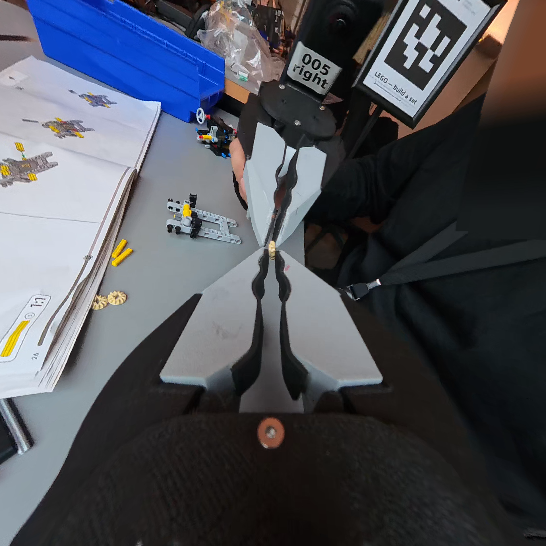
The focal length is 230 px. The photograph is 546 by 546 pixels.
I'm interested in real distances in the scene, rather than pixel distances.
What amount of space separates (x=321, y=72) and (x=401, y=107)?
0.73m

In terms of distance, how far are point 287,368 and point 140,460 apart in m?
0.04

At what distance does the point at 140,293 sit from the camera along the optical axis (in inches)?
7.85

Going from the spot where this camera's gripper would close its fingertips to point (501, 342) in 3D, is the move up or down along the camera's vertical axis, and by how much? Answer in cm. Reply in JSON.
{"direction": "down", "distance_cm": 7.2}

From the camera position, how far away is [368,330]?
79mm

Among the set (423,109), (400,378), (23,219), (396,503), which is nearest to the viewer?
(396,503)

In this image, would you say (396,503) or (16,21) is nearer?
(396,503)

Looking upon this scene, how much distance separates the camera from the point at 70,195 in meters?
0.22

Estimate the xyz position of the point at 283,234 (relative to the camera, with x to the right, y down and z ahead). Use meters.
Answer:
(0.008, -0.027, 0.159)

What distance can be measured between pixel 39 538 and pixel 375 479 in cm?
6.1

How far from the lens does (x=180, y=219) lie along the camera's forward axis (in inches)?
10.28

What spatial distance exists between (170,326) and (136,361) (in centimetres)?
1.5

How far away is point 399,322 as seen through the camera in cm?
25.5

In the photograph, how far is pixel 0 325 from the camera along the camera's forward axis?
0.14 meters

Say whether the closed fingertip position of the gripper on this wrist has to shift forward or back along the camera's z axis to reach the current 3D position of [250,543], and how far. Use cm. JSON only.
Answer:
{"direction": "back", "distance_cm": 11.5}

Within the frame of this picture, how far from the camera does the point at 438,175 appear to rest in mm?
285

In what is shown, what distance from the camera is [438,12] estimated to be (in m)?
0.60

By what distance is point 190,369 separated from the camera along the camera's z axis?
0.07 metres

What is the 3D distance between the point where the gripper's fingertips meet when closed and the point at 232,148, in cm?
12.4

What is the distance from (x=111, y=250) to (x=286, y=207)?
17.1cm

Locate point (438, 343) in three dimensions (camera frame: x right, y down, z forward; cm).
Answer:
(16.1, 6.9, 22.2)

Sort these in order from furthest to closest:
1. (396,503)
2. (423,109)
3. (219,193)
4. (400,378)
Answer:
1. (423,109)
2. (219,193)
3. (400,378)
4. (396,503)

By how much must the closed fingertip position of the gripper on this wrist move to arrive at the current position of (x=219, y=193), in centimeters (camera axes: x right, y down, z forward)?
(-8.2, -10.6, 19.7)

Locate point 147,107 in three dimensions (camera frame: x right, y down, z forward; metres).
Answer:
(-0.237, -0.313, 0.433)

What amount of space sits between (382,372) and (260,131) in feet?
0.61

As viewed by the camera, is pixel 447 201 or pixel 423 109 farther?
pixel 423 109

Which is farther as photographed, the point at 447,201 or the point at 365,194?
the point at 365,194
